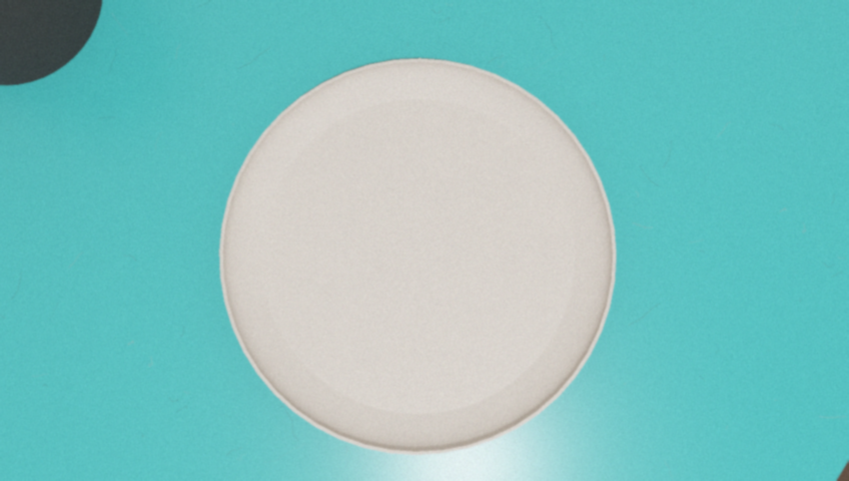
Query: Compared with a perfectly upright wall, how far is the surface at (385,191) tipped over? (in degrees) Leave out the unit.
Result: 90
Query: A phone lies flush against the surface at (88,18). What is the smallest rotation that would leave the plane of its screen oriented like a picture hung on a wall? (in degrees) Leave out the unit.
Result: 5
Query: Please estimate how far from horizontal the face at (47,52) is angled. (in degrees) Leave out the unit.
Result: 86
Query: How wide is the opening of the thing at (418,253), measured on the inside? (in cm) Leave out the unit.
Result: 19
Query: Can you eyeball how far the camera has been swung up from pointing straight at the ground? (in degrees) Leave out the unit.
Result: 4
